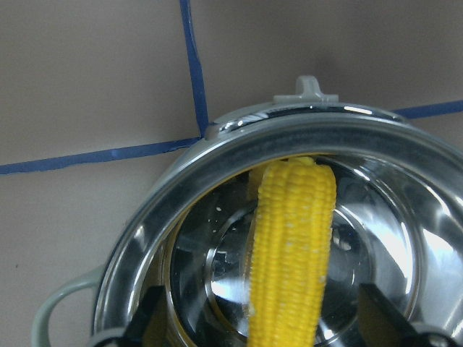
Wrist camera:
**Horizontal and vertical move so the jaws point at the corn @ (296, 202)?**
0.022 m to the right, 0.040 m up

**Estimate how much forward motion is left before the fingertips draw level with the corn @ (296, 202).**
~0.026 m

